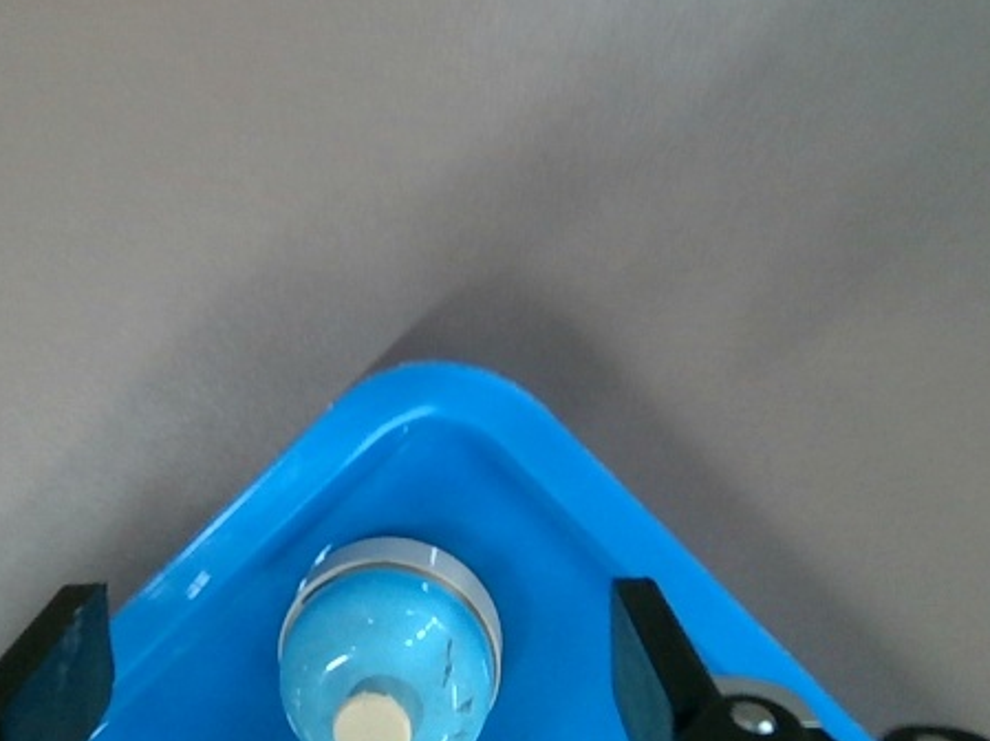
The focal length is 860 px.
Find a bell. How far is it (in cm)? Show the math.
Position in the image: (389, 656)
Endpoints: (278, 662), (501, 662)
Size in pixels = 501 - 278 = 223 px
Real size ~ 6.1 cm
Distance = focal length * real size / size in pixels = 860 * 6.1 / 223 = 23.5 cm
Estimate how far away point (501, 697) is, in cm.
25.8
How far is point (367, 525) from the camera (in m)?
0.251
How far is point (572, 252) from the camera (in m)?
0.237
